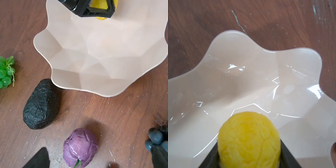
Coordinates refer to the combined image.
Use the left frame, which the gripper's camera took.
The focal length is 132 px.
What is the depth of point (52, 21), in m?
0.28
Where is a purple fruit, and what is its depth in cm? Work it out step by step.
Position in the image: (80, 148)
Edges: (67, 138), (92, 159)
Apparent size = sqrt((92 - 67)**2 + (159 - 138)**2) = 33 px
Physical size ~ 5.1 cm
Distance from the camera = focal length * physical size / apparent size = 132 * 5.1 / 33 = 20.4 cm
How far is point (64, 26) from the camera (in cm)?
29.7
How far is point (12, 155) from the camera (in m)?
0.28
